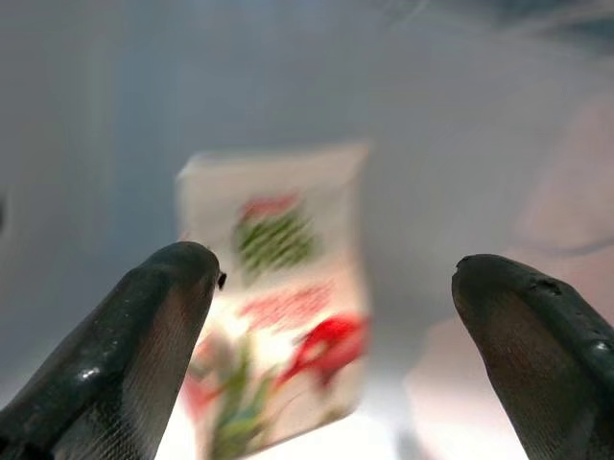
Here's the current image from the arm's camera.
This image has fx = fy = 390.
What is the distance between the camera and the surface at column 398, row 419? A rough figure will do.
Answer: About 18 centimeters from the camera.
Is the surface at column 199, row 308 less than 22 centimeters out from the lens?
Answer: Yes.
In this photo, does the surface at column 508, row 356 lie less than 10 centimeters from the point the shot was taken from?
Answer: Yes.
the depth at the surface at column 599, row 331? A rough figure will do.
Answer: 6 centimeters or so.
